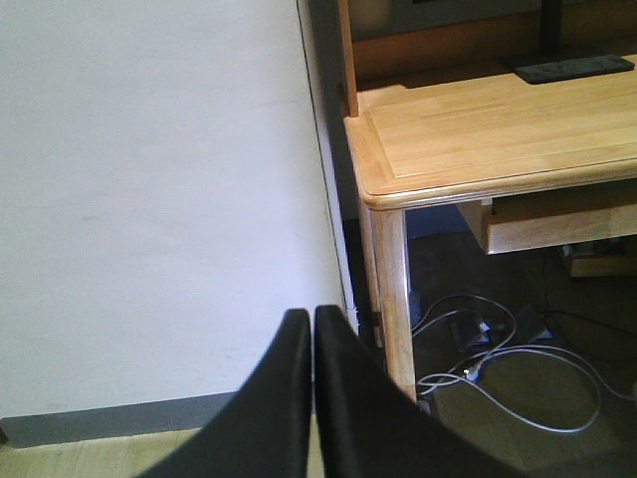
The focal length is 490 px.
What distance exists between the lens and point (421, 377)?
1.288m

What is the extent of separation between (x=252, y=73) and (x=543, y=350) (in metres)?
1.047

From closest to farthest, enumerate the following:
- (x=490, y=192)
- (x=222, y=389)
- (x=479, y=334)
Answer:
(x=490, y=192) < (x=222, y=389) < (x=479, y=334)

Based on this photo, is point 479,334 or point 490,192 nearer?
point 490,192

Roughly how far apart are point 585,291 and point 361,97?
0.993 meters

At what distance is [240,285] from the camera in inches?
40.19

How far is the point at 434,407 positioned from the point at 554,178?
2.673 feet

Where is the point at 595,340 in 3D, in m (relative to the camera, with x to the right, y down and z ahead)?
(0.753, 0.320, 1.304)

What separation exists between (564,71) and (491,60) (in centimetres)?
17.3

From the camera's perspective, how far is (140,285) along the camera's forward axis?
1.021 metres

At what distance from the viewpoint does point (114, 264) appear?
99.4cm

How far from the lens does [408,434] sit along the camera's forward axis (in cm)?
6.7

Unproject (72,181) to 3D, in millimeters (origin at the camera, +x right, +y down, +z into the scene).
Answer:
(-428, -66, 901)

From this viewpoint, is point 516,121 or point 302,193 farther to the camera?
point 302,193

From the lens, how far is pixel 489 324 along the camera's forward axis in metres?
1.389

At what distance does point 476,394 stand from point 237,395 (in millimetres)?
1283

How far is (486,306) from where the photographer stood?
4.860 ft

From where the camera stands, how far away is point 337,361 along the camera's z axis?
9.0 cm

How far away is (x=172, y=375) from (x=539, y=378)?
89.3cm

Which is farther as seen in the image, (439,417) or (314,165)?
(439,417)

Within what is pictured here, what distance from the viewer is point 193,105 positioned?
0.829 meters

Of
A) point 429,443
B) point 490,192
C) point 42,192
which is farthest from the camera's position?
point 42,192

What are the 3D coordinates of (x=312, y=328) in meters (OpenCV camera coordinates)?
(0.001, 0.024, 0.107)
